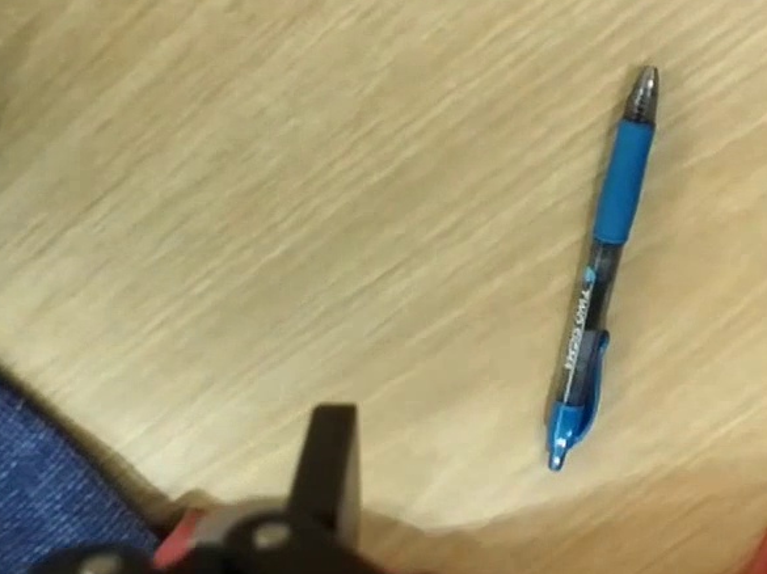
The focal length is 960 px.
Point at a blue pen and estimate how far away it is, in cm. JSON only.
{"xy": [574, 404], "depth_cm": 31.6}
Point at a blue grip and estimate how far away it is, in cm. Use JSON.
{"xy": [620, 191], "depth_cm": 28.5}
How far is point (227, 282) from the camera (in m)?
0.309
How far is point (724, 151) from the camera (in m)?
0.295
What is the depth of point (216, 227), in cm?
30.1
